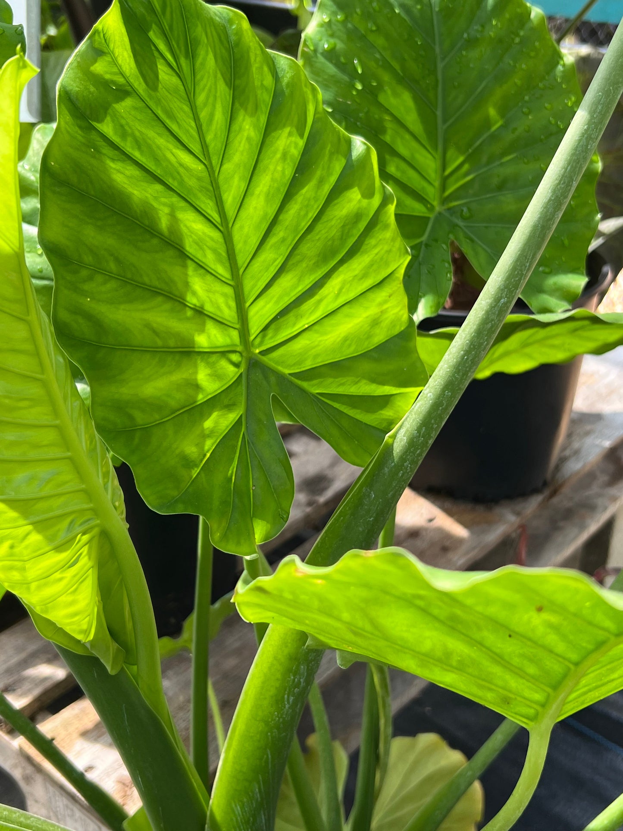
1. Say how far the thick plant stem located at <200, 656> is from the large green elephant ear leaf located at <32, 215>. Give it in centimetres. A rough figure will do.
39 cm
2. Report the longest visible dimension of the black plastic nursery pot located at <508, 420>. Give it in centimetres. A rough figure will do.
30 cm
